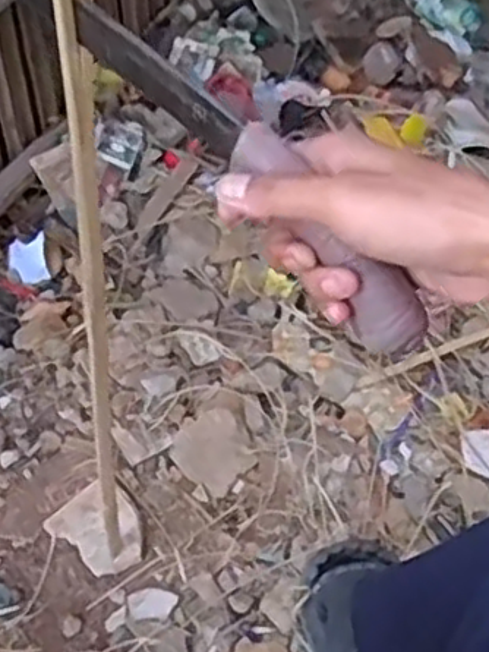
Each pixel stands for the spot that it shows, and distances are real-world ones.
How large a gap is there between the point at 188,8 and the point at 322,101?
311 millimetres

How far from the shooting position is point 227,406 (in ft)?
3.700

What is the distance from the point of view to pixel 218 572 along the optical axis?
1028 mm

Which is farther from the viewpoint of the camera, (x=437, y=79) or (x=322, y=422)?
(x=437, y=79)

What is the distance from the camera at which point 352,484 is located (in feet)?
3.553

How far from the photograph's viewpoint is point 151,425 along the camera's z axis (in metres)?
1.139

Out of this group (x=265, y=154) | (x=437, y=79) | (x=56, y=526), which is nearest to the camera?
(x=265, y=154)

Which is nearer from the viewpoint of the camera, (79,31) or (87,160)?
(79,31)

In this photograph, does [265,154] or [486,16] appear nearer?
[265,154]

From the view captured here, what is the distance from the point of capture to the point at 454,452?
1115 millimetres

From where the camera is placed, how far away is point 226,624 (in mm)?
988

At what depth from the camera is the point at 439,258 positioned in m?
0.393

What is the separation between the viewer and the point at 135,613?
3.249 ft

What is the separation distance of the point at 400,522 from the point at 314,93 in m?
0.760

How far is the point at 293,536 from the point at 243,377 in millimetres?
220

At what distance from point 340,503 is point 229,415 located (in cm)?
17.3

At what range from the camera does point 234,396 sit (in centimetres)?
114.2

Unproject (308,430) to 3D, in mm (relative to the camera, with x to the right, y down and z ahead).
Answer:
(78, 130, 1120)

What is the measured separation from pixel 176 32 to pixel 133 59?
1151 millimetres

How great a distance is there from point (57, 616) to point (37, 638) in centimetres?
3.2

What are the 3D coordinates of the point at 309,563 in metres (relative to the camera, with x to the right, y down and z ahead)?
(0.072, 0.266, 1.010)

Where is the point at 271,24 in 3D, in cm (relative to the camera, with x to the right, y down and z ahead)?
(4.6, -52.4, 155.2)

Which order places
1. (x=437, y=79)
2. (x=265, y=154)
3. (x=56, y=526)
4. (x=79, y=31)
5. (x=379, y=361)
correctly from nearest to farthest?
(x=265, y=154) < (x=79, y=31) < (x=56, y=526) < (x=379, y=361) < (x=437, y=79)
